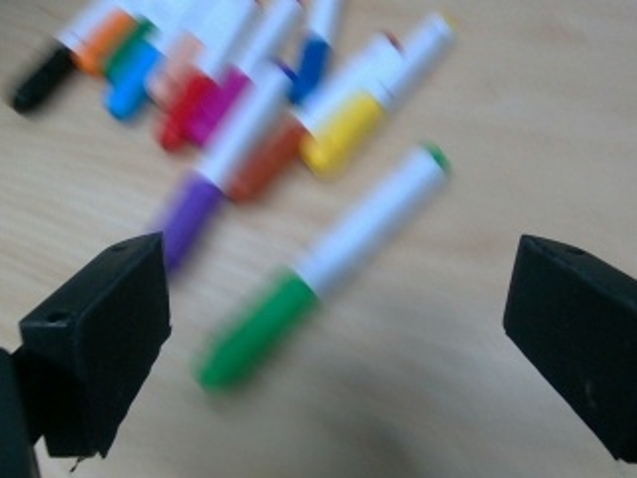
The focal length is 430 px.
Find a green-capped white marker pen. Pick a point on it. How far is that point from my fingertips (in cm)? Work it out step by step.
Where the fingertips would meet: pixel (328, 263), depth ≈ 11.2 cm
Green-capped white marker pen: pixel (307, 281), depth ≈ 15.4 cm
Forward = object depth − fingertip depth = 15.4 − 11.2 = 4.2 cm
Right of the fingertips ≈ -0.4 cm
Down from the fingertips ≈ 0.9 cm
Straight-line distance = √(forward² + right² + down²) = √(4.2² + (-0.4)² + 0.9²) = 4.3 cm
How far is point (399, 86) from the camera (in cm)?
21.5
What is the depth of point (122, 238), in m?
0.184
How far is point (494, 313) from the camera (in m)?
0.158
